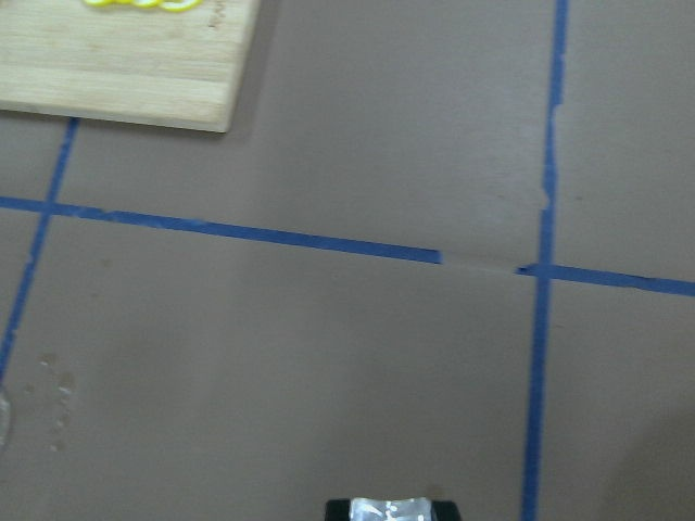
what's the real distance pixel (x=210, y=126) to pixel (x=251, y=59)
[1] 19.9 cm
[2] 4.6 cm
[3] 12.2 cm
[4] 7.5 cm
[4] 7.5 cm
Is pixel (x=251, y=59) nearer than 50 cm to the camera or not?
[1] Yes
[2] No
[1] Yes
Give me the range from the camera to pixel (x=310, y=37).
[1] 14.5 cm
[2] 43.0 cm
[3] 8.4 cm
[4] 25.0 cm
[2] 43.0 cm
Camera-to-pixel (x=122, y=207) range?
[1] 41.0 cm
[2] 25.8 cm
[1] 41.0 cm
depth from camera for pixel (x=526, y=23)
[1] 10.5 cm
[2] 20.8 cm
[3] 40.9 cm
[3] 40.9 cm
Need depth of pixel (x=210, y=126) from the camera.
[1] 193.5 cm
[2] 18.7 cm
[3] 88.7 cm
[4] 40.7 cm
[4] 40.7 cm
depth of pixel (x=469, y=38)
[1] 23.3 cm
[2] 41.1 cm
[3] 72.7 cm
[2] 41.1 cm
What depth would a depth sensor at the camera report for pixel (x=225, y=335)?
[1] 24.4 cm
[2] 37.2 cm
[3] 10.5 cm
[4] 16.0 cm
[2] 37.2 cm
